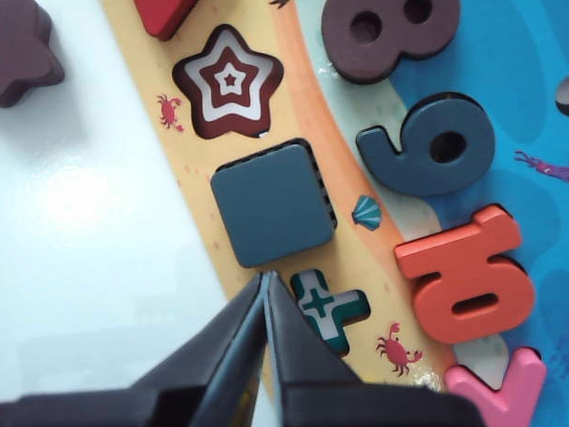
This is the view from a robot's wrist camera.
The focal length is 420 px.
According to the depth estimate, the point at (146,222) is 154 mm from the camera.
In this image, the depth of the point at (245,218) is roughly 138 mm.
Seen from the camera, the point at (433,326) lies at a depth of 146 mm.
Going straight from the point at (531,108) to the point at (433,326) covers 77 mm.
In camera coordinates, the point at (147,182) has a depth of 150 mm.
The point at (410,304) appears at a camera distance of 152 mm.
